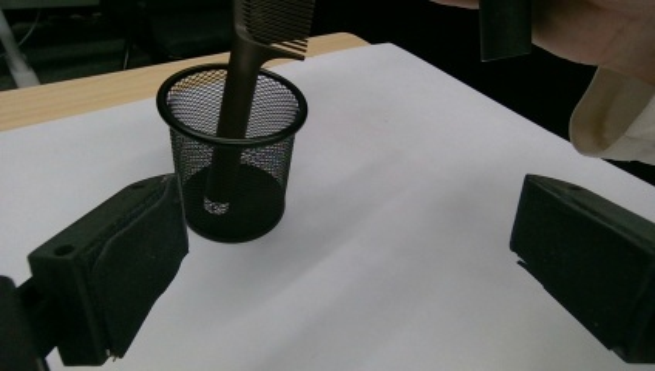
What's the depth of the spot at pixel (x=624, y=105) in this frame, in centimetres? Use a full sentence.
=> The spot at pixel (x=624, y=105) has a depth from the camera of 17.7 centimetres.
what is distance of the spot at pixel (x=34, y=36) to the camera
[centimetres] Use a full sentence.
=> The spot at pixel (x=34, y=36) lies at roughly 147.2 centimetres from the camera.
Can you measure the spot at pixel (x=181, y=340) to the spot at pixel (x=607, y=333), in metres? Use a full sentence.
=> A straight line from the spot at pixel (x=181, y=340) to the spot at pixel (x=607, y=333) would be 0.201 metres long.
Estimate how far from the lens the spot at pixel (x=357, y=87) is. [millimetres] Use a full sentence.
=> The z-distance from the camera to the spot at pixel (x=357, y=87) is 454 millimetres.
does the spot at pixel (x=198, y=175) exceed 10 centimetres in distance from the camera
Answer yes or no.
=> yes
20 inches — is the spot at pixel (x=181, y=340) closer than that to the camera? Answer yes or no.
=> yes
